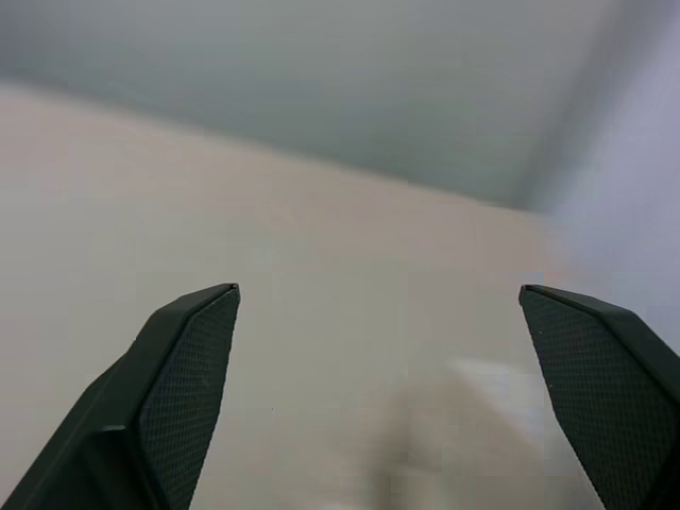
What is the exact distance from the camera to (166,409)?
0.063m

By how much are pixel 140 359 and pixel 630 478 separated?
7.9 centimetres

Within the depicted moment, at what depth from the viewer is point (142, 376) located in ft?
0.201

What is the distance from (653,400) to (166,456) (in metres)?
0.073

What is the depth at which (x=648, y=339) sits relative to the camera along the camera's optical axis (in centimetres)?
6.8

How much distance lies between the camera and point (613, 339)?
7.0 cm

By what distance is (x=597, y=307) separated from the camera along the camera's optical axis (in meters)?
0.077

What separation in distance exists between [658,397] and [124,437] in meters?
0.075

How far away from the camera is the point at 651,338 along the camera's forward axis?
6.9cm

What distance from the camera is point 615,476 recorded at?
69 millimetres

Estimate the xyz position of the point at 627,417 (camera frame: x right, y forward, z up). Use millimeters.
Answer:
(47, 66, -26)

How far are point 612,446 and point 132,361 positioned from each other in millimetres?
80

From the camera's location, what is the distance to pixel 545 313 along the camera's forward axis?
0.092 m

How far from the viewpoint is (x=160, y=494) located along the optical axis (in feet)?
0.204

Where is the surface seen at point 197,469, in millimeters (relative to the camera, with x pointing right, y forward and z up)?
(-25, 75, -39)

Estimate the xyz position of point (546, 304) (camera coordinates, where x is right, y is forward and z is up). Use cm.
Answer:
(4.7, 9.2, -1.1)
